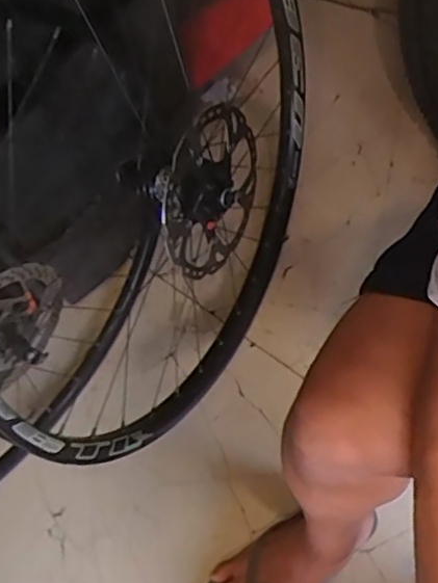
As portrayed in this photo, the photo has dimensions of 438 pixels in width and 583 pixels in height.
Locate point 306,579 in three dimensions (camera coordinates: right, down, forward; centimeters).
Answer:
(10.0, 32.8, 70.8)

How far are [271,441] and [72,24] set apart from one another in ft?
1.850

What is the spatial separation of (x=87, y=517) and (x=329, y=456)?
530 mm

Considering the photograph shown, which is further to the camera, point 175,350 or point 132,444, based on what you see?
point 175,350

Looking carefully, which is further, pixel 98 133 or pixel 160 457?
pixel 160 457

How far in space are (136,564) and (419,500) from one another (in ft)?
1.860

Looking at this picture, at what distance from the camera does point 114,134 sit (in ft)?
2.343

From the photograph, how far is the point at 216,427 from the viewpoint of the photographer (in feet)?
2.797

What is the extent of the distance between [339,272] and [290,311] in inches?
3.77

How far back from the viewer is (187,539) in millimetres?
806

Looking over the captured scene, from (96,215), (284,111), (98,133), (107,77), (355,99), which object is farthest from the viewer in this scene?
(355,99)

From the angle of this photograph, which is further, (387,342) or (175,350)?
(175,350)

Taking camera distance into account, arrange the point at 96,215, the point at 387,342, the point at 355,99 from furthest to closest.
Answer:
the point at 355,99
the point at 96,215
the point at 387,342

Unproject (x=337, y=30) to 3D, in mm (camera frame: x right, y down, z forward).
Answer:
(198, -436, 1034)

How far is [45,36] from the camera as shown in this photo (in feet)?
1.797

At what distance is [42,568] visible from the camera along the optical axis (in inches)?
31.92

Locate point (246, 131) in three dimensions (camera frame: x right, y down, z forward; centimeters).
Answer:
(2.9, -16.8, 65.3)

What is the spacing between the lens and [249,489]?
2.716 ft

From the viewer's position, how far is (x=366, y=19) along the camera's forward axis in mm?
1049

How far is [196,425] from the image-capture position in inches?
33.42

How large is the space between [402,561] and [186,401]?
342 millimetres

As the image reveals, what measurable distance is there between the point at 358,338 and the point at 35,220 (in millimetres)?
419

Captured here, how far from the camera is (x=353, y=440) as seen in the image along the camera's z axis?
37.1 centimetres
